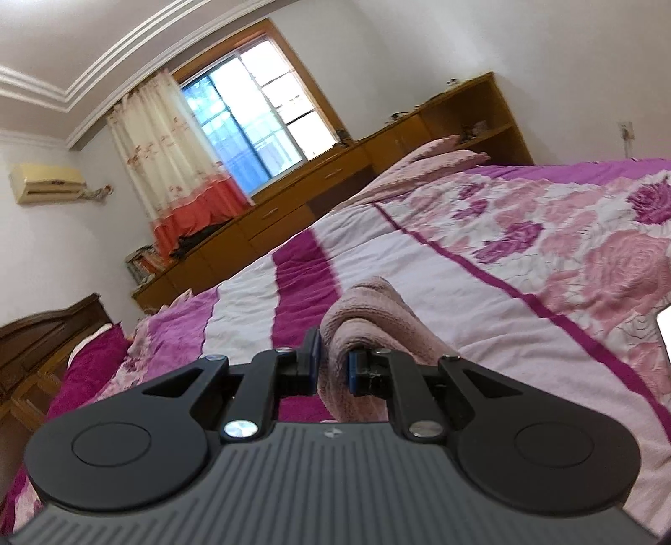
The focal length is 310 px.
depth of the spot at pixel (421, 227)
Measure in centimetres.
It's roughly 72 centimetres from the lens.
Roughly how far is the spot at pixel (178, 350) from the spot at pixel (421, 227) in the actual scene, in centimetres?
They're about 84 centimetres apart.
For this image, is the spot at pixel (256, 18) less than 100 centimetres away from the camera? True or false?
False.
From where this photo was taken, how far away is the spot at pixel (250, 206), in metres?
I'd say 2.39 metres.
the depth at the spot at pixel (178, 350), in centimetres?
It's 92 centimetres away.
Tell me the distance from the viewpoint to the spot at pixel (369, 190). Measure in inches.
About 40 inches.
